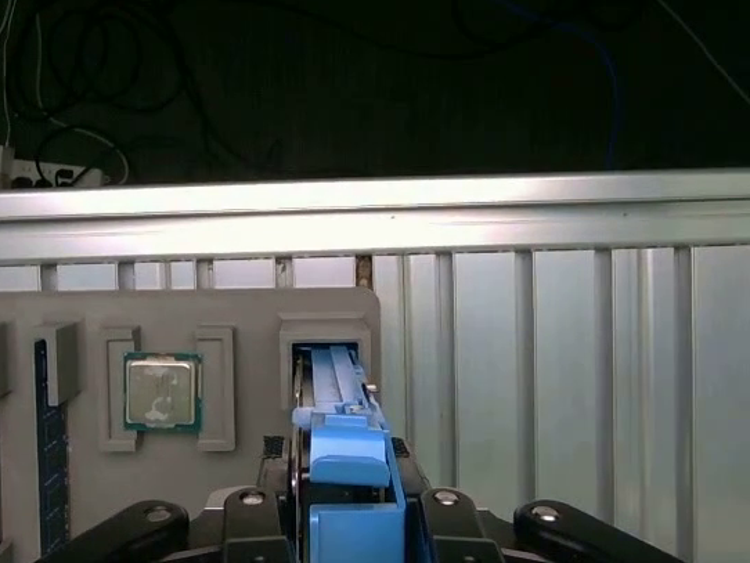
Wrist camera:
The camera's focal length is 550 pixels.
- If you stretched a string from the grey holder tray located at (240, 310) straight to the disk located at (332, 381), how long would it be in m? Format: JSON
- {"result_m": 0.090}
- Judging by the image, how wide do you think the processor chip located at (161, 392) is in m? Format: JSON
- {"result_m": 0.036}
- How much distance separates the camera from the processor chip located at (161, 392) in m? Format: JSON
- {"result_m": 0.256}
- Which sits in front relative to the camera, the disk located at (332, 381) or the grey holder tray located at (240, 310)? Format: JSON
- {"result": "disk"}
